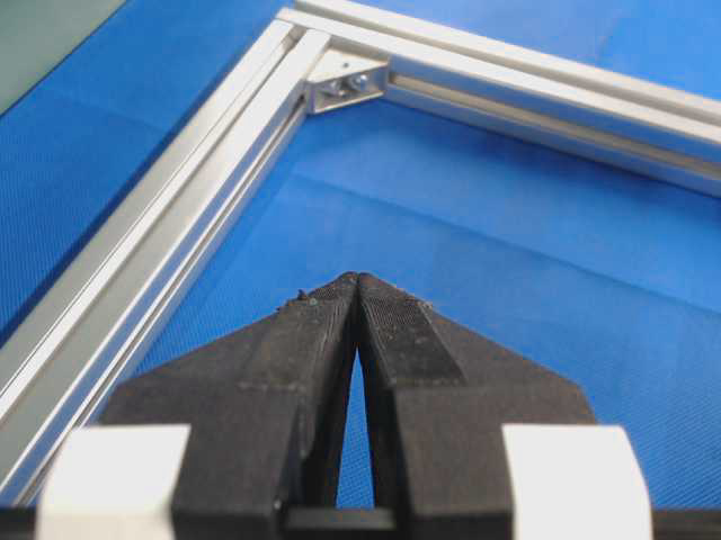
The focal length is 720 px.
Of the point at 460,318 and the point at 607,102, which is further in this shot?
the point at 607,102

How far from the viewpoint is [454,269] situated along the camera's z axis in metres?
0.281

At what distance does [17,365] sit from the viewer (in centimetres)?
22.5

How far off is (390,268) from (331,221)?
33mm

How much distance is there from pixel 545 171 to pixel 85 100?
0.214 m

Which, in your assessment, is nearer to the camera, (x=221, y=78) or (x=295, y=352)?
(x=295, y=352)

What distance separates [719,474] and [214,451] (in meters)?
0.222

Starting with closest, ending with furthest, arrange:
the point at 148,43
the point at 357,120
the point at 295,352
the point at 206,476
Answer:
the point at 206,476 < the point at 295,352 < the point at 357,120 < the point at 148,43

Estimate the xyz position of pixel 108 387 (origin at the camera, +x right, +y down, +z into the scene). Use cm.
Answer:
(-8.0, 4.1, 23.9)

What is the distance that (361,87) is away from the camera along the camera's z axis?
33.0 cm

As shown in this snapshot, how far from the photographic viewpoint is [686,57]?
37.5 cm

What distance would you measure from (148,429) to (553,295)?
22.8cm

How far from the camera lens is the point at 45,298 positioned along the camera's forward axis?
24.0 cm

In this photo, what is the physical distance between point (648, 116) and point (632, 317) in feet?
0.291

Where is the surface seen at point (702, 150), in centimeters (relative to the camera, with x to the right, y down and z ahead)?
(14.7, -4.8, 29.6)

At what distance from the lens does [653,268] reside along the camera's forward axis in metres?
0.285

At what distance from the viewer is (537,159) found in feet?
1.055

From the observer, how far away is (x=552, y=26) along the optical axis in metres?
0.387

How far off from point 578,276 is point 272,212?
0.411ft

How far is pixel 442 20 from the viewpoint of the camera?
0.386 meters

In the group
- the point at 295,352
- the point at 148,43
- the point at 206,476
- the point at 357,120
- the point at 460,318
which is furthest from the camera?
the point at 148,43

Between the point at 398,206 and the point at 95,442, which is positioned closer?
the point at 95,442

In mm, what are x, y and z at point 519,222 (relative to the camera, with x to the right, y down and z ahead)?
(71, -18, 298)
